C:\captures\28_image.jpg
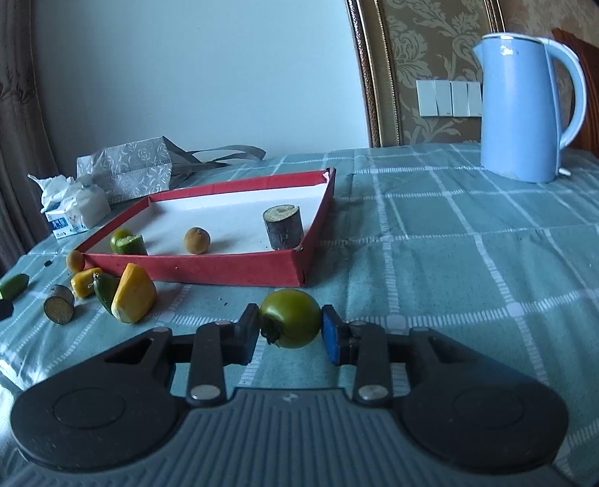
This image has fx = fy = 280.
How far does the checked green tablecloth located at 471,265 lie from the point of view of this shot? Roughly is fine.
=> 0.21 m
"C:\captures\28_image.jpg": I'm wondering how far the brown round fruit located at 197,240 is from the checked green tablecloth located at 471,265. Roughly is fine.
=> 0.26 m
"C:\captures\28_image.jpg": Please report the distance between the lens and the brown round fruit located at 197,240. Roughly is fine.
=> 0.28 m
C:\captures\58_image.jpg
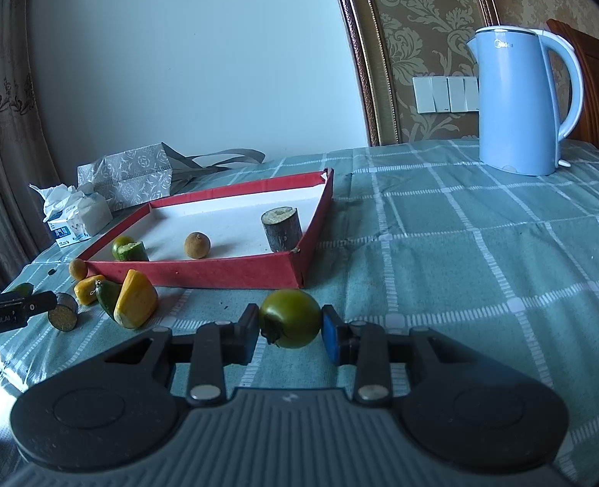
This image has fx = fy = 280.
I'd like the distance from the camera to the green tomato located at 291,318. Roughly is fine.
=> 0.13 m
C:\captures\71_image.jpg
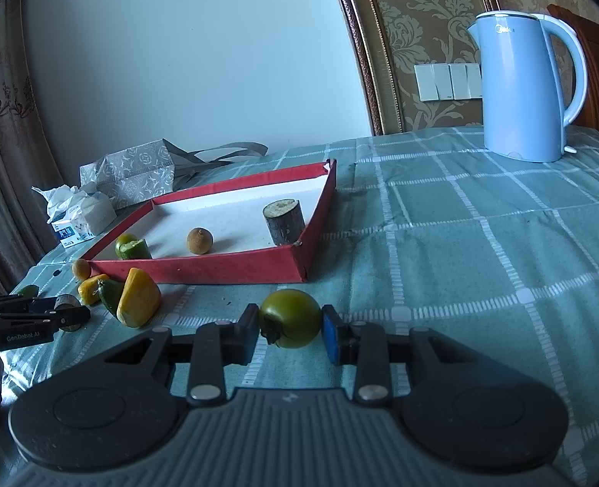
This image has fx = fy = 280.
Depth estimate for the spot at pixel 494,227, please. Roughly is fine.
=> 0.21 m
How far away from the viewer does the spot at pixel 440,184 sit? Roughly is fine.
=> 0.31 m
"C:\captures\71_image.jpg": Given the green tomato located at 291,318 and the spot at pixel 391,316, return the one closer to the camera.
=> the green tomato located at 291,318
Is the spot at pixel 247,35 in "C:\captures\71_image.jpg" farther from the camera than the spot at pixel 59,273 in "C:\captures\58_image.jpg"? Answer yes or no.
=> yes
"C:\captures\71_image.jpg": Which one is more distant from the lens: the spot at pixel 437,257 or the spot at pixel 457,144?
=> the spot at pixel 457,144
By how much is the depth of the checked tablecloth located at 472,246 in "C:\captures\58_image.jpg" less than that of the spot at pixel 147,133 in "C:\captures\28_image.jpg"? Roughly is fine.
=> 0.57 m
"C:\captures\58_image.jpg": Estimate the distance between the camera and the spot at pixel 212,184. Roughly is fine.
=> 0.56 m
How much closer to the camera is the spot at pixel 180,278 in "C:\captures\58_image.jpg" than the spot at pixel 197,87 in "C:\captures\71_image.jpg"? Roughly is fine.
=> 0.46 m
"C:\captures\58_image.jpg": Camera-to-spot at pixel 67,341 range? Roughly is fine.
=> 0.21 m
